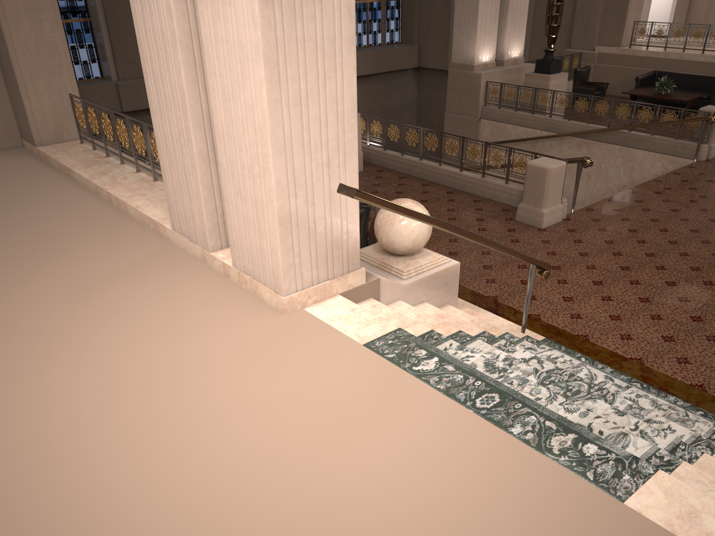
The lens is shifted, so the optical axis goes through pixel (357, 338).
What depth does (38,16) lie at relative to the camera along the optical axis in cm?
751

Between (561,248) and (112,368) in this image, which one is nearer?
(112,368)

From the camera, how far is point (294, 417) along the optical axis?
333 centimetres

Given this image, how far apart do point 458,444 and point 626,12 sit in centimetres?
1638

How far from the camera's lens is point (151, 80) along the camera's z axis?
4.67 meters

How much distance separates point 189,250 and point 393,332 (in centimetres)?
216

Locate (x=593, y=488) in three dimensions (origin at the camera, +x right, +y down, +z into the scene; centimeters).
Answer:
(108, 69, 283)

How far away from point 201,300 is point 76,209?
2680 mm

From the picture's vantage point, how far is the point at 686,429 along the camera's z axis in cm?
377

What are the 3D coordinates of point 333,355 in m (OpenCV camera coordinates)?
(-0.15, 0.11, 3.84)

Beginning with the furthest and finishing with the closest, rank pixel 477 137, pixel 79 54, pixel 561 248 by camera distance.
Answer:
pixel 79 54, pixel 477 137, pixel 561 248

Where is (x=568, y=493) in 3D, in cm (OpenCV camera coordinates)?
(96, 71, 281)

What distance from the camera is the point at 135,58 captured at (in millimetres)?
15328

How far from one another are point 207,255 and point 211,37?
171 cm

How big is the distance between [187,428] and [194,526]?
0.69 meters

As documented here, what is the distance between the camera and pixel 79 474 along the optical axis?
298 cm

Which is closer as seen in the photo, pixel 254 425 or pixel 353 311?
pixel 254 425

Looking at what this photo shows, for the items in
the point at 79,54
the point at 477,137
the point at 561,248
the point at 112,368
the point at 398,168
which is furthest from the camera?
the point at 79,54

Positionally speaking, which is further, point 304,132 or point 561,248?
point 561,248

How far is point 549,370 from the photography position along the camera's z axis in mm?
4330

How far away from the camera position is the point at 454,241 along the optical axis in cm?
786

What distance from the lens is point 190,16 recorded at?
4.14 meters

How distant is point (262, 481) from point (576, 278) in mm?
5110
